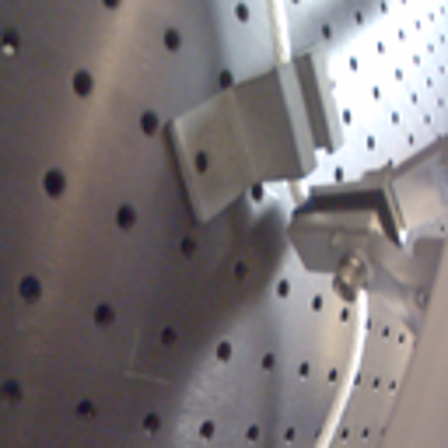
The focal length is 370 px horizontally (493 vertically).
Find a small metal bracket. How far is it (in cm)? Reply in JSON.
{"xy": [271, 127], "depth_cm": 12.6}
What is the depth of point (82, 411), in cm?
11.5
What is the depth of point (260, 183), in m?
0.151
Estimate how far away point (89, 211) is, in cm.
10.8
